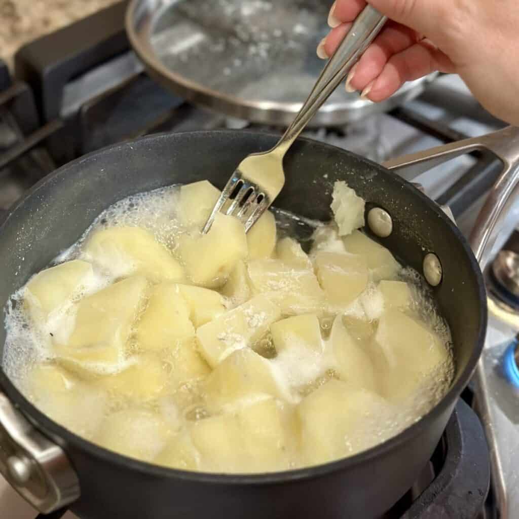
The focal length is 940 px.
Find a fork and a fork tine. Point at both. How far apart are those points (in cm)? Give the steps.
Fork: at (268, 164), depth ~ 48.2 cm
Fork tine: at (222, 199), depth ~ 49.2 cm
Gap across the image ~ 3.0 cm
Depth gap = 49.2 - 48.2 = 1.0 cm
Distance = sqrt(gap across the image**2 + depth gap**2) = sqrt(3.0**2 + 1.0**2) = 3.2 cm
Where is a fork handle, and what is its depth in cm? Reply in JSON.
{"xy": [335, 70], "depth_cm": 47.4}
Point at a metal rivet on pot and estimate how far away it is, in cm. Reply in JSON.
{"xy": [433, 269], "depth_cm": 46.6}
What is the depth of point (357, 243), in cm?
49.6
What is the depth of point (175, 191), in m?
0.508
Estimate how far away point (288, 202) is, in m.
0.518
